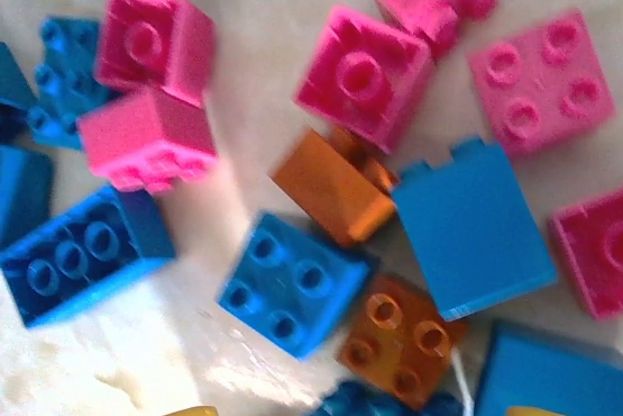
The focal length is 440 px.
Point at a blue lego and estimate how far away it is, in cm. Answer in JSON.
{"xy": [473, 232], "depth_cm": 11.7}
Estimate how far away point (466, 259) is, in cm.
11.7
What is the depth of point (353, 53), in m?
0.133
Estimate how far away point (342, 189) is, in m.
0.126
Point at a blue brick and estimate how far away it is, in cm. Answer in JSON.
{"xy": [93, 251], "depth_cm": 16.2}
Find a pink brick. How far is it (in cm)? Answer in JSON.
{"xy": [540, 82], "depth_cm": 12.0}
